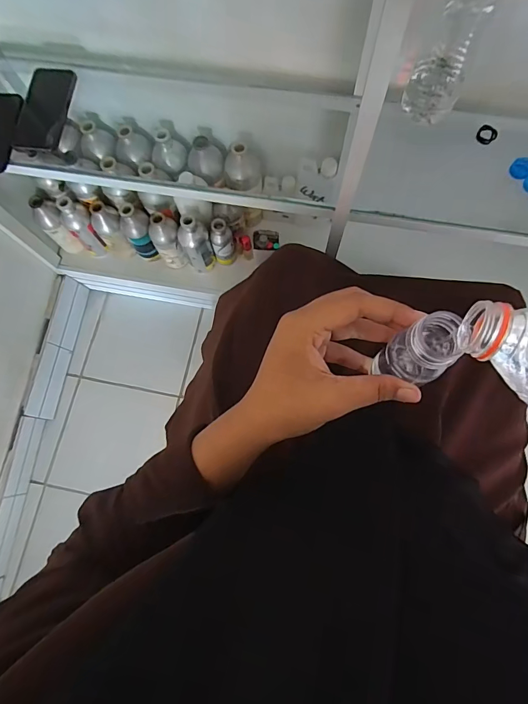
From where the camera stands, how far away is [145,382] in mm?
1116

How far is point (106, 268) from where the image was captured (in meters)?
1.071

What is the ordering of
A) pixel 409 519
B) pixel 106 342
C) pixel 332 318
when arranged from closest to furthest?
pixel 332 318, pixel 409 519, pixel 106 342

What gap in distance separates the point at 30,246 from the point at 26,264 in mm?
47

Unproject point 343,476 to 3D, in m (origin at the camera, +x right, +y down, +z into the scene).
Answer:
(0.078, 0.123, 0.381)

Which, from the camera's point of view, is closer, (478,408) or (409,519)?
(409,519)

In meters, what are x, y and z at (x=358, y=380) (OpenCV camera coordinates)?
(0.066, 0.019, 0.267)

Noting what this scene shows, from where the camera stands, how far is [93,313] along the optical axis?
1.172 m

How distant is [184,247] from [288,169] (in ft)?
1.004

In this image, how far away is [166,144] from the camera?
0.850 meters

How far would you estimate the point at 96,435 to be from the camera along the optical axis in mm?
1093

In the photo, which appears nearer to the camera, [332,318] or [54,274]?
[332,318]

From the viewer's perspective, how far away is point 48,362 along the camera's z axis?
3.392 ft

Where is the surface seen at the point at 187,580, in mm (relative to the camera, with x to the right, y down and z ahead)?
(-54, 160, 270)

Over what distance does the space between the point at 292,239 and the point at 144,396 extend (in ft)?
2.042

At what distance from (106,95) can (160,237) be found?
0.320 m

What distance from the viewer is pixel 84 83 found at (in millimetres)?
820

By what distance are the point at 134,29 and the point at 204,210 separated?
1.187 ft

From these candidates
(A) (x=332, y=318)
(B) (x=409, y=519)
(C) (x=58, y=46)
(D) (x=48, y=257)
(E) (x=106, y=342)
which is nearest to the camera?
(A) (x=332, y=318)

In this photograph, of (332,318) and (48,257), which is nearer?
(332,318)

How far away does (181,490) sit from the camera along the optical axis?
29.9 cm

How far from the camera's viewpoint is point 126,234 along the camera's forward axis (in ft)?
3.062

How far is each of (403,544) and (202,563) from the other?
186 mm
